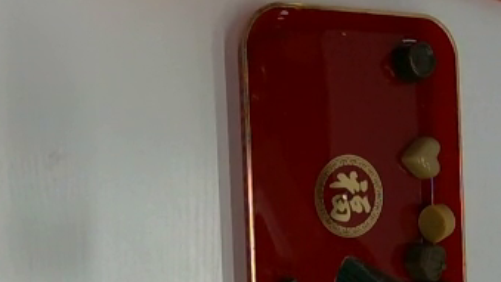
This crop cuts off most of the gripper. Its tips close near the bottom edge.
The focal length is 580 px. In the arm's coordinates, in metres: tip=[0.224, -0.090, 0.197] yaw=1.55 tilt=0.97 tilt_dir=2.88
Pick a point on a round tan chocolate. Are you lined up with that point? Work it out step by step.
Round tan chocolate: pixel (438, 219)
Spot straight below the gripper: (49, 251)
Gap right in the picture: about 0.259 m
Gap up in the picture: about 0.020 m
Picture right, in the arm's axes = (cos(yaw), sin(yaw)) = (cos(1.55), sin(1.55)) = (0.021, 1.000)
Picture up, in the arm's axes = (-sin(yaw), cos(yaw)) = (-1.000, 0.021)
Move = gap right * picture right + gap up * picture up = 0.259 * (0.021, 1.000) + 0.020 * (-1.000, 0.021) = (-0.015, 0.259) m
Target = tip + move = (0.224, -0.090) + (-0.015, 0.259) = (0.209, 0.169) m
Distance to move = sqrt((-0.015)^2 + 0.259^2) = 0.259 m
Lined up (within 0.02 m)? 0.259 >= 0.02, so no
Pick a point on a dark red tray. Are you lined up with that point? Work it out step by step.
Dark red tray: pixel (328, 111)
Spot straight below the gripper: (49, 251)
Gap right in the picture: about 0.180 m
Gap up in the picture: about 0.091 m
Picture right, in the arm's axes = (cos(yaw), sin(yaw)) = (cos(1.55), sin(1.55)) = (0.021, 1.000)
Picture up, in the arm's axes = (-sin(yaw), cos(yaw)) = (-1.000, 0.021)
Move = gap right * picture right + gap up * picture up = 0.180 * (0.021, 1.000) + 0.091 * (-1.000, 0.021) = (-0.087, 0.182) m
Target = tip + move = (0.224, -0.090) + (-0.087, 0.182) = (0.137, 0.092) m
Distance to move = sqrt((-0.087)^2 + 0.182^2) = 0.202 m
Lined up (within 0.02 m)? 0.202 >= 0.02, so no
